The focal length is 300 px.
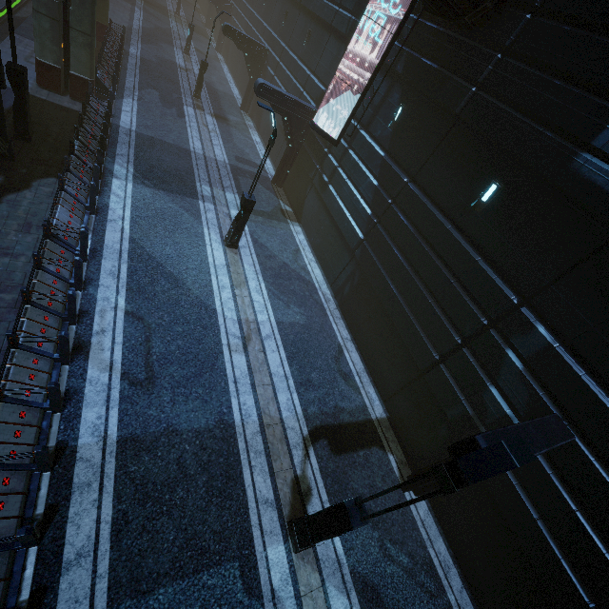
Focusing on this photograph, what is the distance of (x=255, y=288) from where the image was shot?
1245 centimetres

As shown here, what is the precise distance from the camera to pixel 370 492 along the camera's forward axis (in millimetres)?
9008

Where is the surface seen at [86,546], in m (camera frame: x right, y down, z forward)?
(-4.04, 4.48, 5.63)

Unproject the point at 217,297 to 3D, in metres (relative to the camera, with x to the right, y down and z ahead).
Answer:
(-3.19, -0.26, 11.16)

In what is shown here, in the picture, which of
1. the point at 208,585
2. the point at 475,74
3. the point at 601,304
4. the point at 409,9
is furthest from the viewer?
the point at 409,9

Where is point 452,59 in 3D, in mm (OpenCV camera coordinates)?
(4947, -8191, 10180)

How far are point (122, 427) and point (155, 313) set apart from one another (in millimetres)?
3548

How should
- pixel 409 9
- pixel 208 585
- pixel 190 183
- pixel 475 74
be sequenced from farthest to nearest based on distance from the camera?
1. pixel 190 183
2. pixel 409 9
3. pixel 475 74
4. pixel 208 585

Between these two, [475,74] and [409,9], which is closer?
[475,74]

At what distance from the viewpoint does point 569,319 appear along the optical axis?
7.19 metres

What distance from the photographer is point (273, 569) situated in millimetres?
6727

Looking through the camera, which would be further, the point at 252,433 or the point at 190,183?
the point at 190,183

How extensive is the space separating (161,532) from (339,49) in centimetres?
2133

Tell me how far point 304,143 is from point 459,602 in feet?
68.0

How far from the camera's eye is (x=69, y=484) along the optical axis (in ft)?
19.9

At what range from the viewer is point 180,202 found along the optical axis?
1385 cm

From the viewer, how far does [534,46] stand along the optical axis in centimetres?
813

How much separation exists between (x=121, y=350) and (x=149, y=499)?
3779 millimetres

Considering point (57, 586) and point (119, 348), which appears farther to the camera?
point (119, 348)

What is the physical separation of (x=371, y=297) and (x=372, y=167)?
5.53 metres

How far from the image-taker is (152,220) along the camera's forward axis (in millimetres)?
12203

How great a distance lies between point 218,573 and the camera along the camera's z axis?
6.25m

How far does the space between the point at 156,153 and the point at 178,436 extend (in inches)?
563
